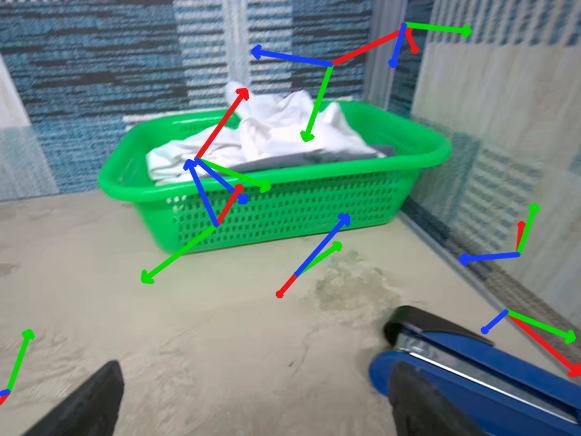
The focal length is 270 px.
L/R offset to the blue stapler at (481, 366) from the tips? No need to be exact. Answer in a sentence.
With respect to the gripper tips, the lateral displacement of the blue stapler at (481, 366) is 0.15 m to the right.
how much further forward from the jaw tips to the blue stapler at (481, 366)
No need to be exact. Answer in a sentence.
The remaining forward travel before the fingers are even with the blue stapler at (481, 366) is 0.06 m.
